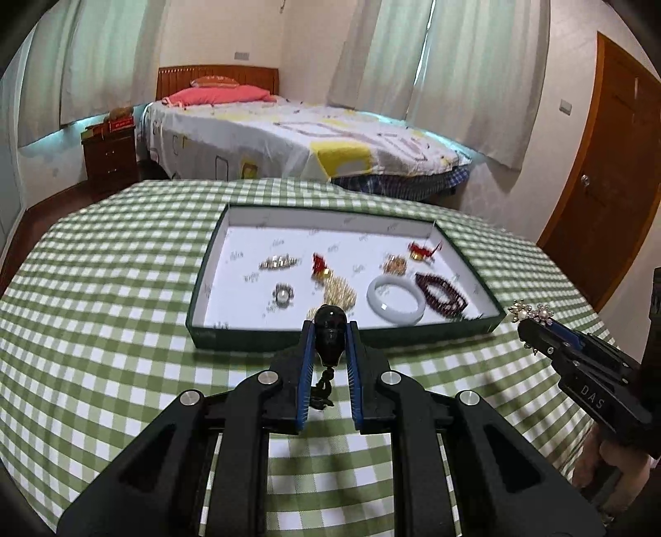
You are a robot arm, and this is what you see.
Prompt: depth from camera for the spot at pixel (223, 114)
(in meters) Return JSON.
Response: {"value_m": 0.896}

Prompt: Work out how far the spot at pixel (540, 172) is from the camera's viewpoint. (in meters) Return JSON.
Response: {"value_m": 1.154}

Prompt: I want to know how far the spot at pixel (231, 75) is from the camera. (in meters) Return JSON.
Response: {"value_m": 1.851}

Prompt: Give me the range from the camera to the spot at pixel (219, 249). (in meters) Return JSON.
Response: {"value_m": 0.288}

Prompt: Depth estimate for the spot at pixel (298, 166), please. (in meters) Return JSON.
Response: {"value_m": 0.555}

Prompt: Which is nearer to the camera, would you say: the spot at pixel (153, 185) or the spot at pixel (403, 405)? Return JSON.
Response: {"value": "spot at pixel (403, 405)"}

